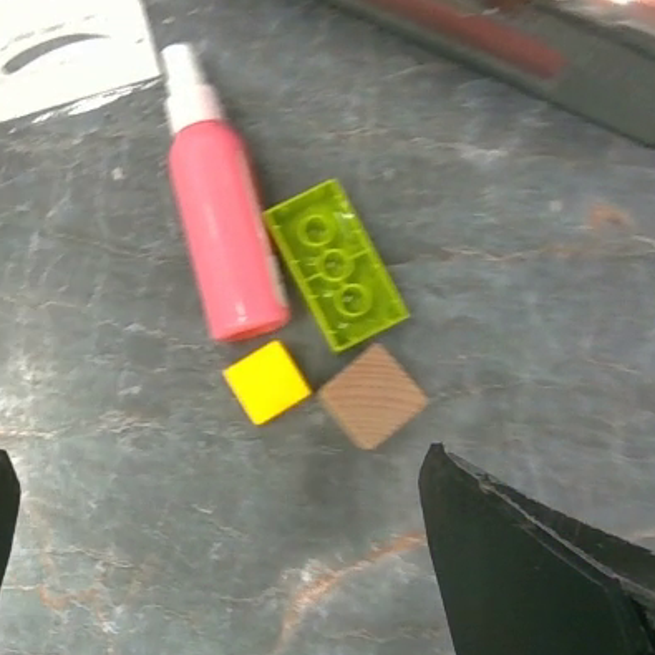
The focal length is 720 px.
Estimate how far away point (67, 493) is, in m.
0.305
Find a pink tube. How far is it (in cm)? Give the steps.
Location: (211, 173)
Edges: (179, 45), (252, 336)
Apparent size = √((252 − 179)² + (336 − 45)²) = 300 px
Actual size ≈ 12.6 cm
Depth = focal length × actual size / apparent size = 720 × 12.6 / 300 = 30.2 cm
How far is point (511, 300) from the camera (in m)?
0.304
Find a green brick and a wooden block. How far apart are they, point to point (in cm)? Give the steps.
Green brick: pixel (334, 261), depth ≈ 29.7 cm
Wooden block: pixel (372, 397), depth ≈ 27.4 cm
Gap across the image ≈ 5.7 cm
Depth gap = 29.7 − 27.4 = 2.3 cm
Distance = √(gap across the image² + depth gap²) = √(5.7² + 2.3²) = 6.1 cm
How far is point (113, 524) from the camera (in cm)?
30.3
